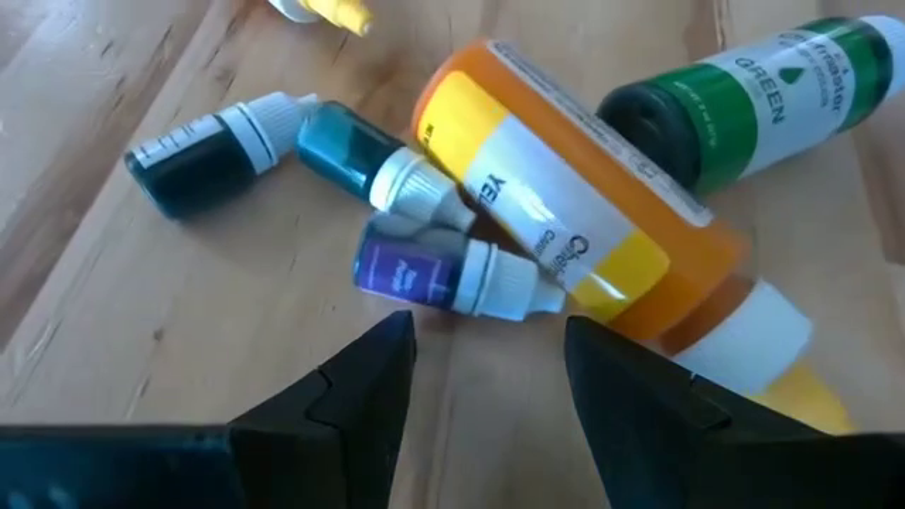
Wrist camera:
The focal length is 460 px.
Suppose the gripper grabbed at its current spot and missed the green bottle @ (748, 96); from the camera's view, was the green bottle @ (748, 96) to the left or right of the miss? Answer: right
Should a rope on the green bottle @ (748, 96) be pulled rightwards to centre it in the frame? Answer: no
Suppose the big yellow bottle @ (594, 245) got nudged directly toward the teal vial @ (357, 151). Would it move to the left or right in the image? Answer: left
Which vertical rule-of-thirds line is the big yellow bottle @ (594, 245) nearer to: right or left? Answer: right
